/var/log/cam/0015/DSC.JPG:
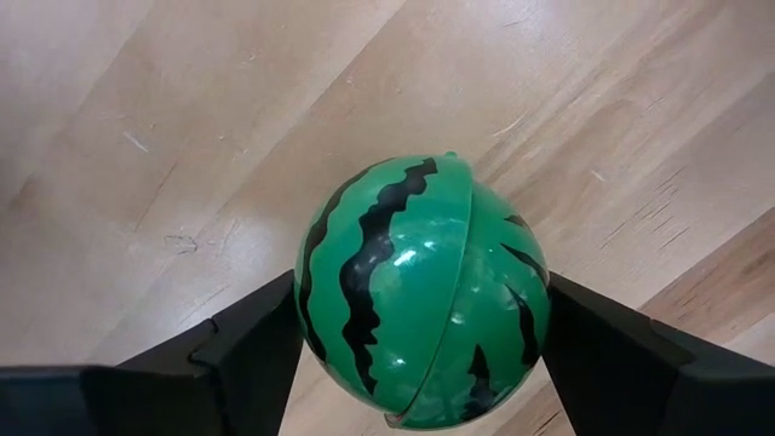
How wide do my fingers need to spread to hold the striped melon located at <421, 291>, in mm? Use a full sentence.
The striped melon located at <421, 291> measures 57 mm across.
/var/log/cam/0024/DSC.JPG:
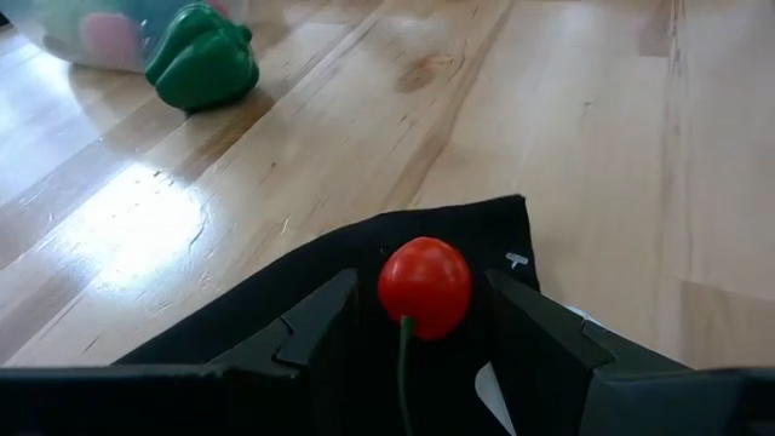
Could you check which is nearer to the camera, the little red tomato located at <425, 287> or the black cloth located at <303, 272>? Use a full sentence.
Of the little red tomato located at <425, 287> and the black cloth located at <303, 272>, the one in front from the camera's view is the little red tomato.
